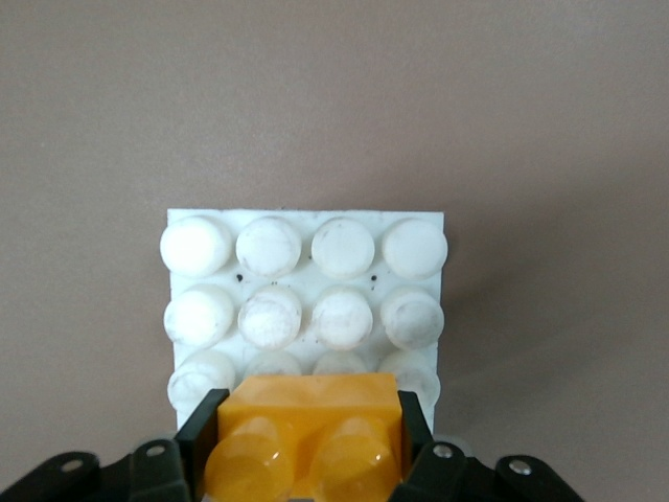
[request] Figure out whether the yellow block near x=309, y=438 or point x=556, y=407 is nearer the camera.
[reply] the yellow block near x=309, y=438
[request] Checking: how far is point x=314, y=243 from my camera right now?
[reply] 175 mm
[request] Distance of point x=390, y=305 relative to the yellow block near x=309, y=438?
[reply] 70 mm
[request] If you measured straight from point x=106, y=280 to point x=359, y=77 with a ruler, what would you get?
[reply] 154 mm
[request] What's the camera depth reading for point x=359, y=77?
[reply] 185 mm
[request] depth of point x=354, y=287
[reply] 186 mm
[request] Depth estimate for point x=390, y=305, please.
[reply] 181 mm
